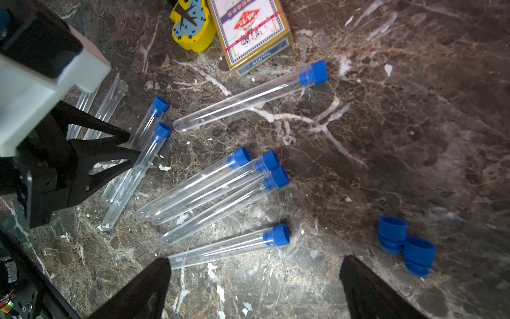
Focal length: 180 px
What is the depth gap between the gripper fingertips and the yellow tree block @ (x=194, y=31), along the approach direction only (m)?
Roughly 0.161 meters.

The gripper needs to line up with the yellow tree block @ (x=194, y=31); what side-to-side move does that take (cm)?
6.3 centimeters to the left.

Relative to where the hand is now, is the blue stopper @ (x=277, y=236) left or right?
Right.

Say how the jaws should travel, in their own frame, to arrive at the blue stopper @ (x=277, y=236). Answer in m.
0.019 meters to the right, 0.027 meters down and 0.044 meters forward.

